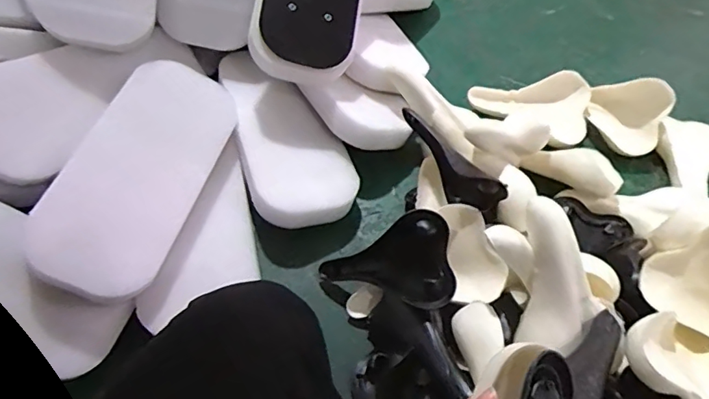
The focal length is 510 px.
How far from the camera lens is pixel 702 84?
1197mm

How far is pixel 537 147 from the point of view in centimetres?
98.0

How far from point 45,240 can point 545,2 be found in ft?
4.12

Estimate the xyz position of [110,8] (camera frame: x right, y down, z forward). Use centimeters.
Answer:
(-43.8, -34.1, 90.9)

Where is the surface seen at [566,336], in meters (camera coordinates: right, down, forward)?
(0.269, 0.173, 0.643)

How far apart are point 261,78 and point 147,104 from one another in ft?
0.89

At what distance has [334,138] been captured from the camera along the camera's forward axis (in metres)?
1.00

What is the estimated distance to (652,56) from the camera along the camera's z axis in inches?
49.08

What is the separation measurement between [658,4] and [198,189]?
1285 mm

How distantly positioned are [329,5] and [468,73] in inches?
15.79

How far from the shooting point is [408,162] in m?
1.04

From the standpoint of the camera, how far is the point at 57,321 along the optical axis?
76.3 cm

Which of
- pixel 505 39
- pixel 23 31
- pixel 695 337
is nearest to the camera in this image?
pixel 695 337

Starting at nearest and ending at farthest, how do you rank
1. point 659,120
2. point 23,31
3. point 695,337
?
point 695,337
point 23,31
point 659,120

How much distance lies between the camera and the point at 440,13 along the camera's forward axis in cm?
131.5

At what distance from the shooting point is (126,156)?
832 mm

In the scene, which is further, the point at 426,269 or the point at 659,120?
the point at 659,120

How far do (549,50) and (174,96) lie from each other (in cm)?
88.5

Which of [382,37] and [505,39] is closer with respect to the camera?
[382,37]

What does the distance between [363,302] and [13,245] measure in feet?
1.77

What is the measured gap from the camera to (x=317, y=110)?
0.98 metres

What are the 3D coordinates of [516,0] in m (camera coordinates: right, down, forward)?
(0.424, -0.519, 1.327)

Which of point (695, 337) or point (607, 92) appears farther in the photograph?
point (607, 92)
